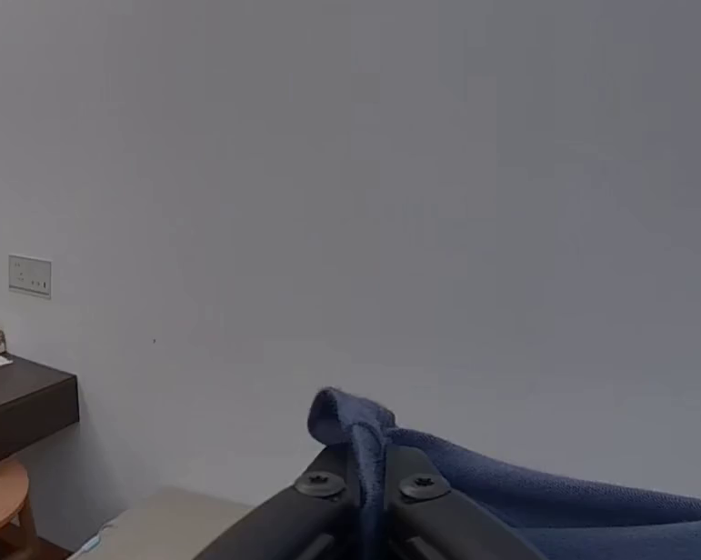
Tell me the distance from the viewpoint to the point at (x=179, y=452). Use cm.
Around 122.8 centimeters.
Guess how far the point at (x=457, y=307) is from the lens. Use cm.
It's about 104.6 centimeters away.
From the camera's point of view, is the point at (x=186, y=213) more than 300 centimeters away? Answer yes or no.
no
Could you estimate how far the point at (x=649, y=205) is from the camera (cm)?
Looks like 94.1 centimeters.
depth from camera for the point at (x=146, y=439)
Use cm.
Approximately 124.5 centimeters.
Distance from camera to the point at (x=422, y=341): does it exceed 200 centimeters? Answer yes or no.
no
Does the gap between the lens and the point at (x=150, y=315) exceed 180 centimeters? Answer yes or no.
no
